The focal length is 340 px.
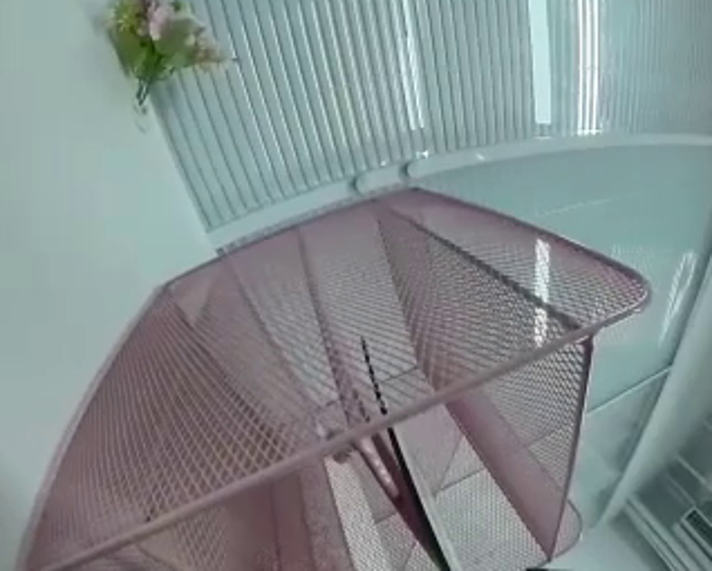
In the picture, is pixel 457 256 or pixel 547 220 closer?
pixel 457 256

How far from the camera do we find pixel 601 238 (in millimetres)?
819

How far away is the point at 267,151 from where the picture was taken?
2.016 ft

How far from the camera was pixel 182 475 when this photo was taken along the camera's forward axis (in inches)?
4.00

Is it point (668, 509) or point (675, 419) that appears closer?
point (675, 419)

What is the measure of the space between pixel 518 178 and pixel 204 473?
79.3 cm

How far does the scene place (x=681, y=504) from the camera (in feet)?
5.439

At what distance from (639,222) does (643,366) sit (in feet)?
2.506

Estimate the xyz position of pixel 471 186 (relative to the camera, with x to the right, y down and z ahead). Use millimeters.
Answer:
(228, -215, 705)

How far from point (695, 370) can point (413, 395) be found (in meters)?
2.195

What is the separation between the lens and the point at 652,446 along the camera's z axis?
153.6 centimetres

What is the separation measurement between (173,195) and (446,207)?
18.61 inches

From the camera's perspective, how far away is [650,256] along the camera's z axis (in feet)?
2.894

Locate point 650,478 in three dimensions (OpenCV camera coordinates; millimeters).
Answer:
(2519, 1546, 1854)

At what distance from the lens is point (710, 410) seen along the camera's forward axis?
1.598m

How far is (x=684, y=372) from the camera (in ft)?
3.997

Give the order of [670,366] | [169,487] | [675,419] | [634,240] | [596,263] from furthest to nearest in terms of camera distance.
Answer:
1. [675,419]
2. [670,366]
3. [634,240]
4. [596,263]
5. [169,487]
